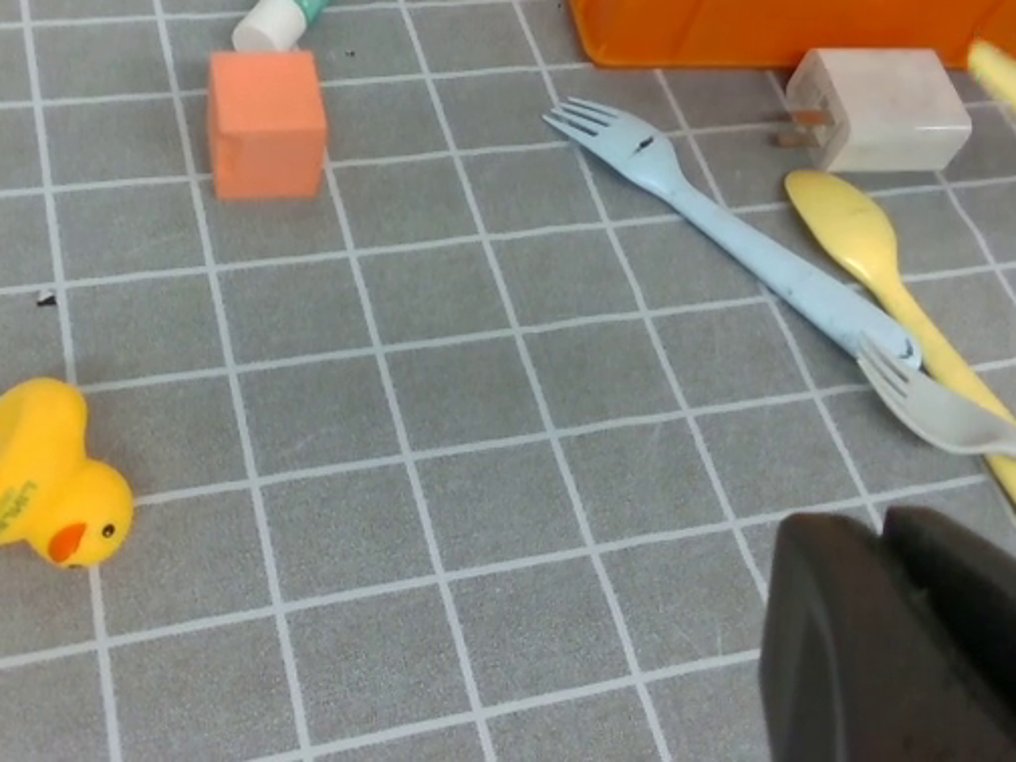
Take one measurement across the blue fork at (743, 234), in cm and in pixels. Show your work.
True span ≈ 16.1 cm
Edges: (569, 101), (916, 367)
Span in pixels = √((916 − 569)² + (367 − 101)²) = 437 px
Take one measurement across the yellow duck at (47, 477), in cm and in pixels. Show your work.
True span ≈ 4.3 cm
Edges: (29, 542), (74, 387)
Span in pixels = √((74 − 29)² + (542 − 387)²) = 161 px
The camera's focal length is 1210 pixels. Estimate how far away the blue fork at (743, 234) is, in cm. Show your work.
Depth = focal length × true span ÷ span in pixels = 1210 × 16.1 ÷ 437 = 44.6 cm
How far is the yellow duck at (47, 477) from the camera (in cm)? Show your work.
Depth = focal length × true span ÷ span in pixels = 1210 × 4.3 ÷ 161 = 32.3 cm
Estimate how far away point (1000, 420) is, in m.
0.426
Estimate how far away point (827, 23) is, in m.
0.493
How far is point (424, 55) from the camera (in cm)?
49.0
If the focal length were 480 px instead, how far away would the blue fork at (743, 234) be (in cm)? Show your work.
Depth = focal length × true span ÷ span in pixels = 480 × 16.1 ÷ 437 = 17.7 cm
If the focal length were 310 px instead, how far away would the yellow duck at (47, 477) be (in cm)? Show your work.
Depth = focal length × true span ÷ span in pixels = 310 × 4.3 ÷ 161 = 8.3 cm
